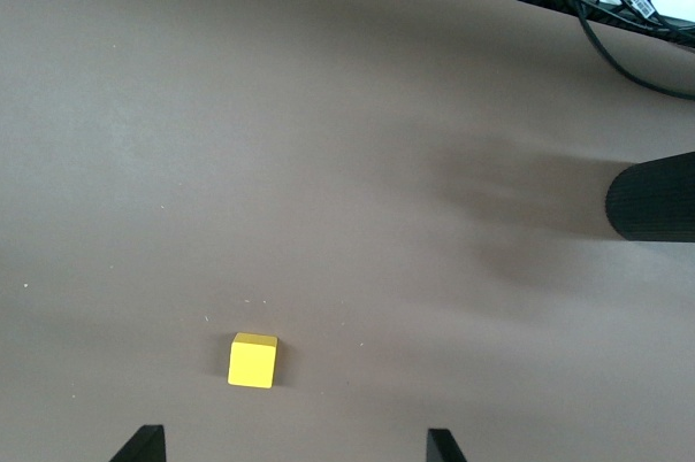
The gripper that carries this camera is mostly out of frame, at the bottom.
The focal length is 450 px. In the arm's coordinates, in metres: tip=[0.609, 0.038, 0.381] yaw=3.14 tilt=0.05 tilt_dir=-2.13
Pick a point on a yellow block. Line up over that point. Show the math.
Yellow block: pixel (253, 351)
Where the gripper would land: (310, 302)
Offset right in the image ≈ -0.063 m
Offset up in the image ≈ -0.046 m
Image right, in the arm's axes = (cos(yaw), sin(yaw)) = (cos(3.14), sin(3.14)) = (-1.000, 0.002)
Image up, in the arm's axes = (-sin(yaw), cos(yaw)) = (-0.002, -1.000)
Move = offset right * image right + offset up * image up = -0.063 * (-1.000, 0.002) + (-0.046) * (-0.002, -1.000) = (0.063, 0.046) m
Goal = tip + move = (0.609, 0.038) + (0.063, 0.046) = (0.672, 0.084) m
Distance to move = sqrt(0.063^2 + 0.046^2) = 0.078 m
Lined up to begin with (within 0.02 m)? 0.078 >= 0.02, so no
